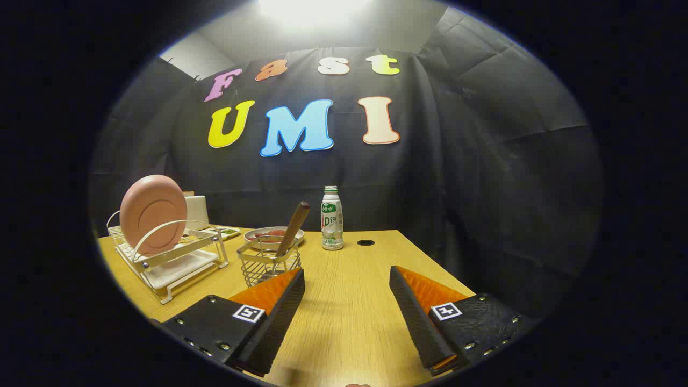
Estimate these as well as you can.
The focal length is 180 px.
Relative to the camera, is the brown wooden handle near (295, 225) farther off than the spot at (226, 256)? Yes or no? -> no
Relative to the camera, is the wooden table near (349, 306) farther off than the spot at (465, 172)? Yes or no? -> no
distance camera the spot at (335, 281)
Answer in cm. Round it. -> About 27 centimetres from the camera.
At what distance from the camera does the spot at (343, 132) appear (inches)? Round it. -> Estimated at 28 inches.
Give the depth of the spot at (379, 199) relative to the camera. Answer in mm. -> Close to 723 millimetres.
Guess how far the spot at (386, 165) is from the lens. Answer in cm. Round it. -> It's 72 centimetres away.
